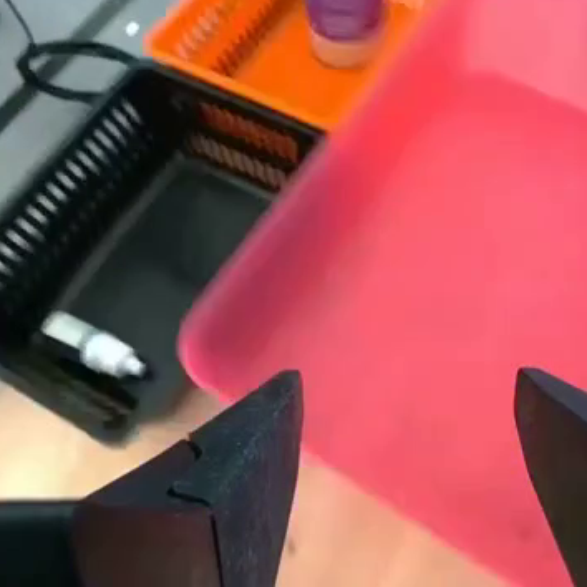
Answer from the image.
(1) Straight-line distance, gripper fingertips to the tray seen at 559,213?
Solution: roughly 20.1 cm
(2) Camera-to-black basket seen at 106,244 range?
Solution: roughly 27.4 cm
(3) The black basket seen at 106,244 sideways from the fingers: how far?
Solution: left by 13.9 cm
